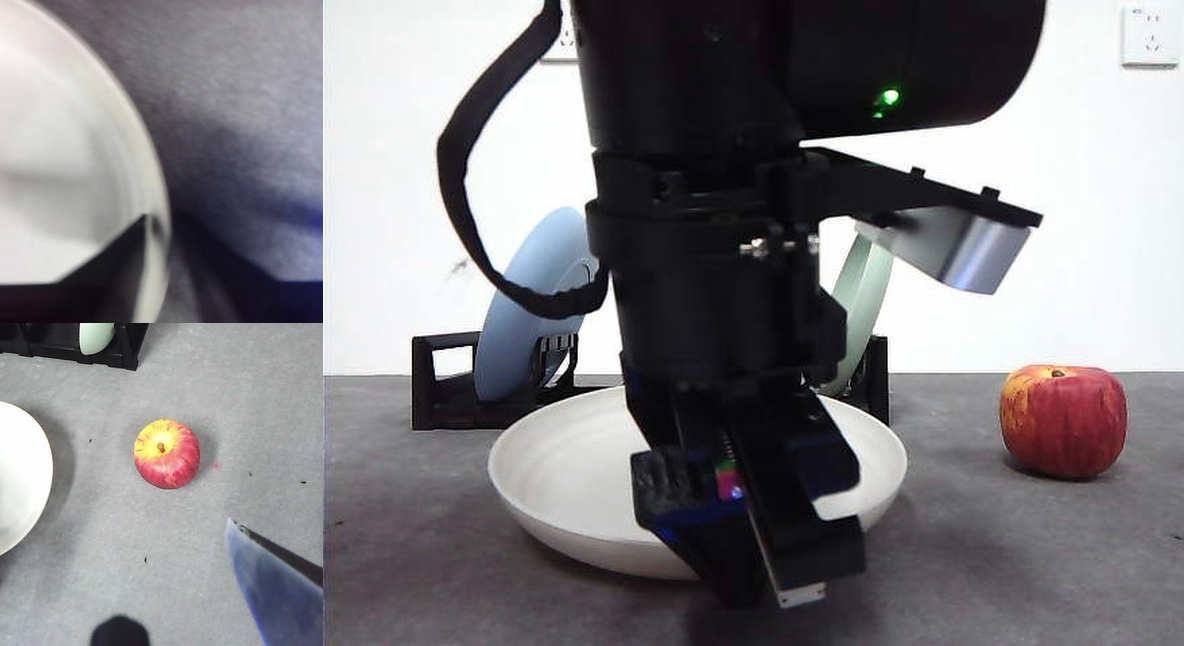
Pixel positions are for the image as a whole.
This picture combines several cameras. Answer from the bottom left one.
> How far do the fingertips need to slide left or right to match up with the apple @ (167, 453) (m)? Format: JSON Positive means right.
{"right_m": 0.052}
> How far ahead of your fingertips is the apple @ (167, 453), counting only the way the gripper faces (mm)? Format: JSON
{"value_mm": 210}
